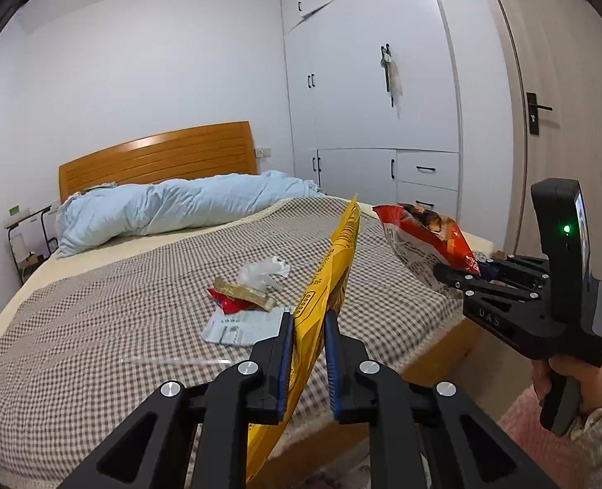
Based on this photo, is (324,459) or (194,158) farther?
(194,158)

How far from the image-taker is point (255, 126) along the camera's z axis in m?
2.186

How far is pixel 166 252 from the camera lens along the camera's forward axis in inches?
32.32

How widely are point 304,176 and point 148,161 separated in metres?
1.435

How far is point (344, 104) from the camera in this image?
5.397ft

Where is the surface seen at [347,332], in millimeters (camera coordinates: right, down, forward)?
(73, 138, 380)

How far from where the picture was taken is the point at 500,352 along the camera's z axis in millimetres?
723

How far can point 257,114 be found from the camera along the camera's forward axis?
2159mm

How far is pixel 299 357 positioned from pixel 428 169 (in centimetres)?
143.8

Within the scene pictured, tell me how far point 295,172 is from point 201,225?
1640 mm

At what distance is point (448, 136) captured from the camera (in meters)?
1.075

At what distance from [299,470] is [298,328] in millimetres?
398

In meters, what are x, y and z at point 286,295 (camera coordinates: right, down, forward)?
(-0.029, 0.105, 0.514)

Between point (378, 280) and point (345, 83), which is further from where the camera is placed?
point (345, 83)

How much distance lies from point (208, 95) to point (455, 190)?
2072 millimetres

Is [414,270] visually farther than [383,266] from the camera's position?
No

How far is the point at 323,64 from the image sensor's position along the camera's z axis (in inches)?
66.11

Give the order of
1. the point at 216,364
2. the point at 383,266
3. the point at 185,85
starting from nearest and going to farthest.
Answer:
1. the point at 216,364
2. the point at 383,266
3. the point at 185,85

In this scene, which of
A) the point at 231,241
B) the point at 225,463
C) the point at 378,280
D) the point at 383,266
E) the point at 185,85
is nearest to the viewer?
the point at 225,463

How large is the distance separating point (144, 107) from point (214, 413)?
2360 millimetres

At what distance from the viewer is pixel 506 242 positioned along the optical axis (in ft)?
3.097

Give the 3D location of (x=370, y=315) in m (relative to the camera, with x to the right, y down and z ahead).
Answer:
(0.119, 0.122, 0.416)

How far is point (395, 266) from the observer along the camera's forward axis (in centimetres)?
57.9
